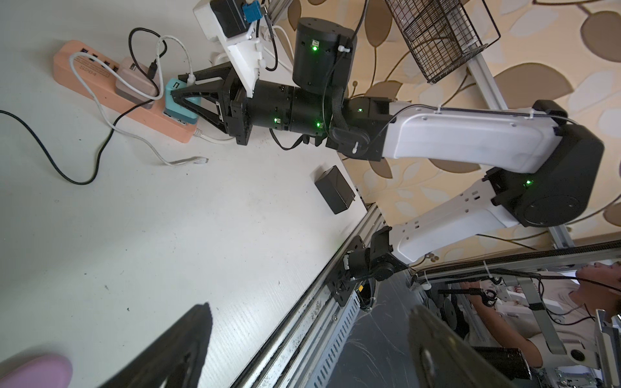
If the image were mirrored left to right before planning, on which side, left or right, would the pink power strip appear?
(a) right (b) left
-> a
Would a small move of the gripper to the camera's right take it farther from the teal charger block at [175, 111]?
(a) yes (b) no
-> a
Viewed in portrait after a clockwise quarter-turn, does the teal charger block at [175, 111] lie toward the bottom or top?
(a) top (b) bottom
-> a
